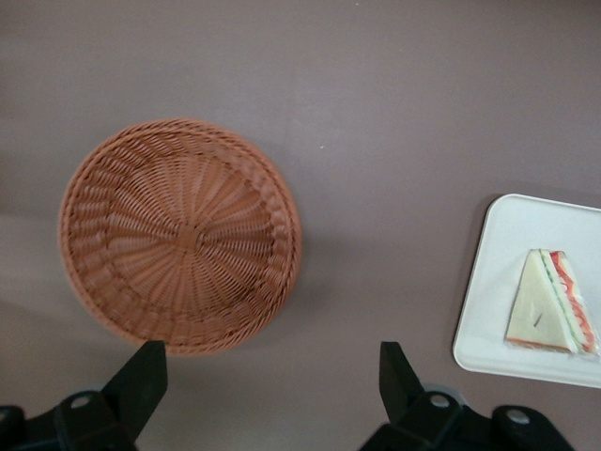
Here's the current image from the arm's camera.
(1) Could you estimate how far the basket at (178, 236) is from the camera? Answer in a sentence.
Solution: The range from the camera to the basket at (178, 236) is 0.478 m.
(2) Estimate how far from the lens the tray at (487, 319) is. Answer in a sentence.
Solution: The distance from the camera to the tray at (487, 319) is 0.531 m.
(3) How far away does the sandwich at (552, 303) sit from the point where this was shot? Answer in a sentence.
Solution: The distance from the camera to the sandwich at (552, 303) is 0.464 m.
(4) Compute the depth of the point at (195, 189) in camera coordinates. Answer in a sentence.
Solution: The distance from the camera to the point at (195, 189) is 0.468 m.
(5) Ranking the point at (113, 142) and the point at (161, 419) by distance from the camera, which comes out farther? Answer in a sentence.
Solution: Between the point at (161, 419) and the point at (113, 142), the one that lies farther from the camera is the point at (161, 419).
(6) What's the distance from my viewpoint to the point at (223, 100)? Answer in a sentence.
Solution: Seen from the camera, the point at (223, 100) lies at a depth of 0.467 m.
